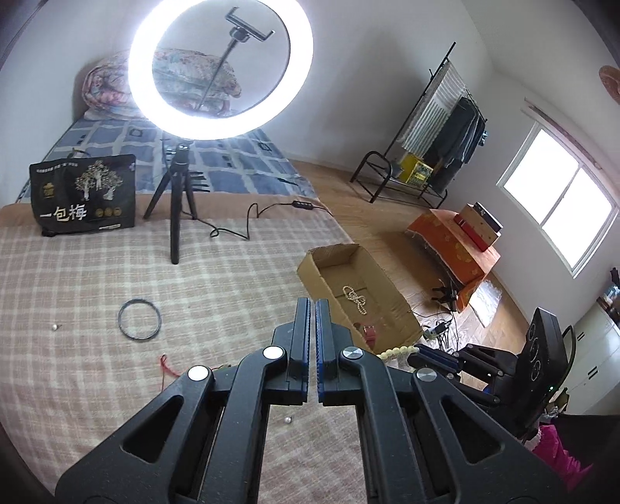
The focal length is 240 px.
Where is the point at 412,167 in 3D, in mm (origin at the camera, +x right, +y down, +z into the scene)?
(969, -737, 2060)

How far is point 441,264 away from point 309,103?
1.59 metres

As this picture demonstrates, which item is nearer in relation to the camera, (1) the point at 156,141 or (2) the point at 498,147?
(1) the point at 156,141

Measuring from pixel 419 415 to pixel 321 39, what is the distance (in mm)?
1870

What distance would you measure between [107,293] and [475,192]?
11.851ft

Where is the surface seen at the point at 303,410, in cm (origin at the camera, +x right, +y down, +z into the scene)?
(-1.1, 24.3, 28.9)

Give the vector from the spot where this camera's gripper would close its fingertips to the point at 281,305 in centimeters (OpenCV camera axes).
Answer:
(-5.3, 7.5, 28.9)

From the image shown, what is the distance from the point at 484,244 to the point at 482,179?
162.3 cm

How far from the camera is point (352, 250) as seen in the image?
0.57 metres

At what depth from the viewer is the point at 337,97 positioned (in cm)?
164.6

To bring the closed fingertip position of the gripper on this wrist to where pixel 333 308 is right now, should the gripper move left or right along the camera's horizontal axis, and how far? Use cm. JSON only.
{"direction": "right", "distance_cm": 4.0}

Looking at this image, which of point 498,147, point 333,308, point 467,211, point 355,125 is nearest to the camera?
point 333,308

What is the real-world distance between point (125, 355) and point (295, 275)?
0.36m

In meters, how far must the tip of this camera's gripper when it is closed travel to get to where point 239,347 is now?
0.25

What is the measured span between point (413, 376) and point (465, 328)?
1.61 meters

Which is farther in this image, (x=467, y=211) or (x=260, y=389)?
(x=467, y=211)

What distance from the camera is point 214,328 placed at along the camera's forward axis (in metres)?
0.33

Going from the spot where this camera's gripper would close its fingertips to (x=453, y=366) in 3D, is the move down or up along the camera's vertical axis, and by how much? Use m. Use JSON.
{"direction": "down", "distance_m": 0.087}

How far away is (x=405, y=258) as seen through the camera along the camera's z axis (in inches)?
60.04

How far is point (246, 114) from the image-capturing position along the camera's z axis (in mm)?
311

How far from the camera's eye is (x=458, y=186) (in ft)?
9.27

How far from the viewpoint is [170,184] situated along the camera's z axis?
1.767 feet

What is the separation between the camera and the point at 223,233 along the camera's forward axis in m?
0.48

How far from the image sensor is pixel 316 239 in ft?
2.04

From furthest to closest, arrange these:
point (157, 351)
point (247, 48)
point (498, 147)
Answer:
1. point (498, 147)
2. point (157, 351)
3. point (247, 48)

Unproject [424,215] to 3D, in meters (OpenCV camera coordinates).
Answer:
(0.872, -0.222, 1.673)
